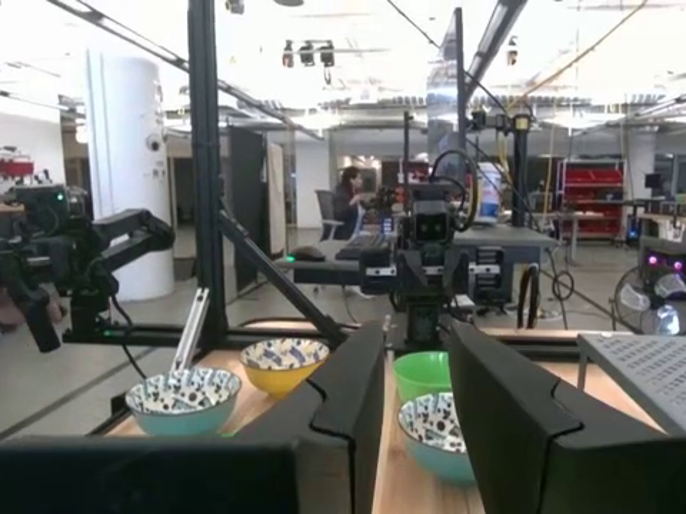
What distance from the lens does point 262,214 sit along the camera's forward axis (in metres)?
3.840

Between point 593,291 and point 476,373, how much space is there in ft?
12.065

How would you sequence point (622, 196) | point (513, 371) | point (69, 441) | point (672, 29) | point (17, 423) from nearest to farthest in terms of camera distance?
point (69, 441)
point (513, 371)
point (17, 423)
point (672, 29)
point (622, 196)

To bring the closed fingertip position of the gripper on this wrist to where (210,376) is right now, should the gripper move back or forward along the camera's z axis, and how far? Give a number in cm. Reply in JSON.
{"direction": "forward", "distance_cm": 46.4}

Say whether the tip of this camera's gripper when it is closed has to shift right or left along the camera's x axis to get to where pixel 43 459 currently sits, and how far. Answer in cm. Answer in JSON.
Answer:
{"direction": "left", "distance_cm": 4.1}

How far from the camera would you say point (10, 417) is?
7.289 ft

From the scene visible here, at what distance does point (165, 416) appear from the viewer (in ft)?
1.524

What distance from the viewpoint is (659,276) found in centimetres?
301.2

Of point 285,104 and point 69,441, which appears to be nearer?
point 69,441

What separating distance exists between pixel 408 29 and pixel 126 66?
91.19 inches

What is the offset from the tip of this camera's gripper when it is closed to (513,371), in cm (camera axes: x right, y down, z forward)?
(1.1, 0.0, -3.2)

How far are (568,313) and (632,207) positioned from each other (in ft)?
6.430

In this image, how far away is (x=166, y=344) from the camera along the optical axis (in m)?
0.809

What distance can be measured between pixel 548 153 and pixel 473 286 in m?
4.199

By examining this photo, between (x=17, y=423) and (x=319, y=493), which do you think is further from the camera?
(x=17, y=423)

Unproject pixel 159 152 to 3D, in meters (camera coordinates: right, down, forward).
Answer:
(-1.375, -0.790, 3.576)

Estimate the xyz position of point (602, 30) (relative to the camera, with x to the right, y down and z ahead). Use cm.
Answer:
(215.5, -188.2, 369.5)

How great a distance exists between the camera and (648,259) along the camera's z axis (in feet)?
10.265

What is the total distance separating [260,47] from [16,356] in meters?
3.080

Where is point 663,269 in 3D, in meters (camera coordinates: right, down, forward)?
(2.198, 0.084, 3.011)

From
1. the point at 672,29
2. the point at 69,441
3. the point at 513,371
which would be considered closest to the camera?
the point at 69,441

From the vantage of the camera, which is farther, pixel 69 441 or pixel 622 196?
pixel 622 196

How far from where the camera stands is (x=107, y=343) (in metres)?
0.826

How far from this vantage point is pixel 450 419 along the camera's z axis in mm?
484

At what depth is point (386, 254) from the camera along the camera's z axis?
59.9cm

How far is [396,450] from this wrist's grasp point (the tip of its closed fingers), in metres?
0.423

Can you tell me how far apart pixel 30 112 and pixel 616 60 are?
5.237 meters
